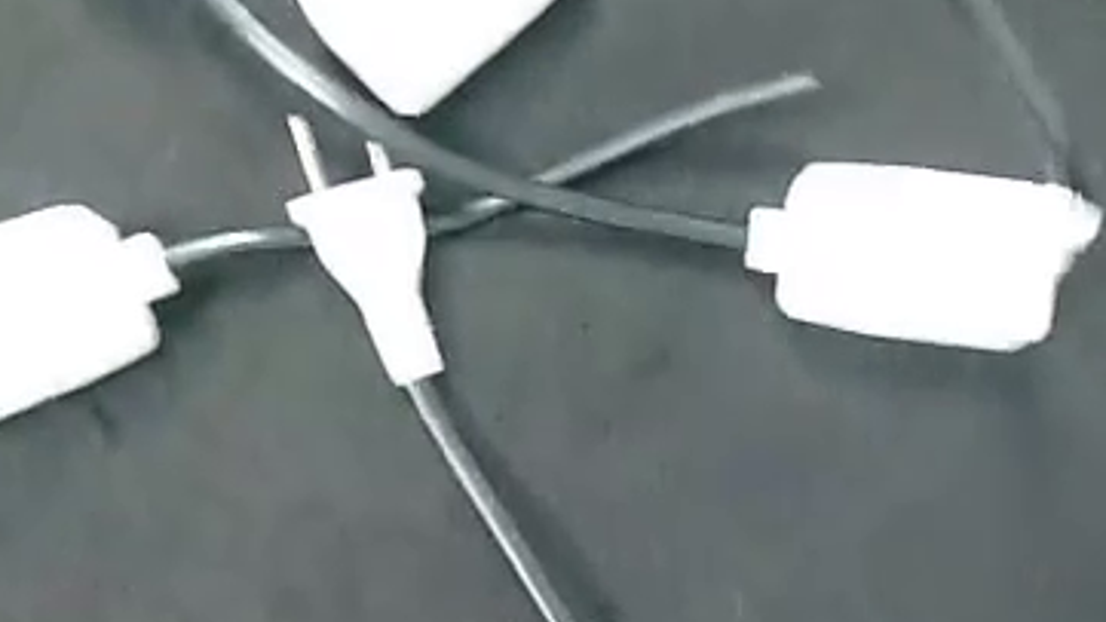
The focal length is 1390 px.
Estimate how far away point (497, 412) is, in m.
0.28
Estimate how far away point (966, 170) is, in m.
0.29
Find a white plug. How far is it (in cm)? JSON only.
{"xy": [369, 249], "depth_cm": 27.2}
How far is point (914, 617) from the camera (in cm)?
28.5
